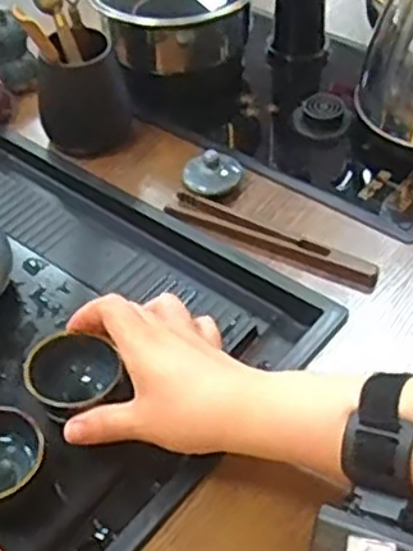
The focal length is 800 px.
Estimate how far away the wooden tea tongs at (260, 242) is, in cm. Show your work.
Edges: (177, 204), (377, 282)
Actual span ≈ 16.8 cm
Apparent span = √((377 - 177)² + (282 - 204)²) = 215 px
Depth = focal length × actual span / apparent span = 800 × 16.8 / 215 = 62.5 cm
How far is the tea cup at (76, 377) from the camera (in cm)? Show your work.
Edges: (26, 390), (117, 354)
Actual span ≈ 6.6 cm
Apparent span = √((117 - 26)² + (390 - 354)²) = 98 px
Depth = focal length × actual span / apparent span = 800 × 6.6 / 98 = 53.9 cm
